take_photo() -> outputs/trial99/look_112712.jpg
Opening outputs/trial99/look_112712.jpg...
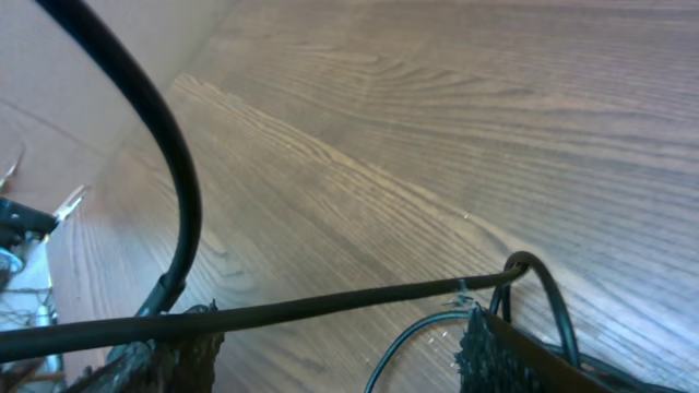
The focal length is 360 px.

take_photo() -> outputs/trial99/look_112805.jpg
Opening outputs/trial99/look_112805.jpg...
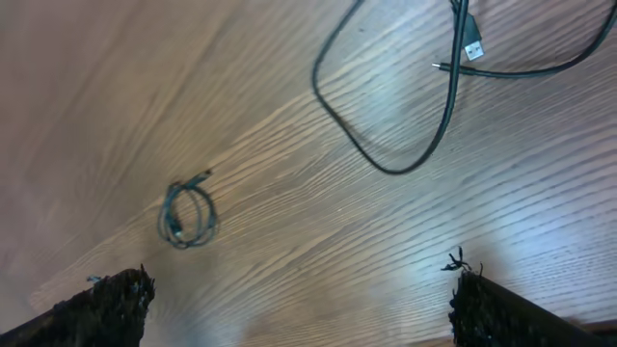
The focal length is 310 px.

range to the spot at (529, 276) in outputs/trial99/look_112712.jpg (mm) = 234
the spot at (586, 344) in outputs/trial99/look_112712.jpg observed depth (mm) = 204
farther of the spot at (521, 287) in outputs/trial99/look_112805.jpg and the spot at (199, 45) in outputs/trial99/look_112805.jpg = spot at (199, 45) in outputs/trial99/look_112805.jpg
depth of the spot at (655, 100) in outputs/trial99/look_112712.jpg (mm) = 242
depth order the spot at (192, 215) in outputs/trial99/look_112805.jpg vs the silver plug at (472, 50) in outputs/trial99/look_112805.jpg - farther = spot at (192, 215) in outputs/trial99/look_112805.jpg
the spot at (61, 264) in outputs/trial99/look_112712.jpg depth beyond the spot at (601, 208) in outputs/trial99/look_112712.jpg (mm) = 378
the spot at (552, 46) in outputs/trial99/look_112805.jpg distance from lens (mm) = 252
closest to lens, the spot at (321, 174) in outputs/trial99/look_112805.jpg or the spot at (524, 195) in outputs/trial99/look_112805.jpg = spot at (524, 195) in outputs/trial99/look_112805.jpg
